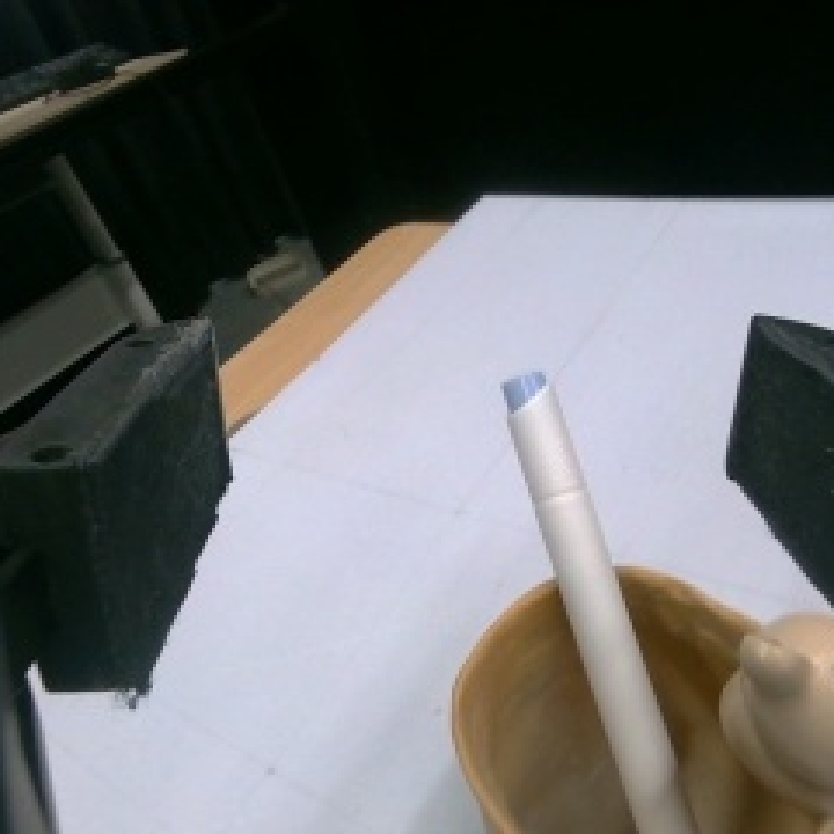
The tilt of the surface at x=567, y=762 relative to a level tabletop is 71°.
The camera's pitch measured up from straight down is 54°.
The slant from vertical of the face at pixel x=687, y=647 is 14°.
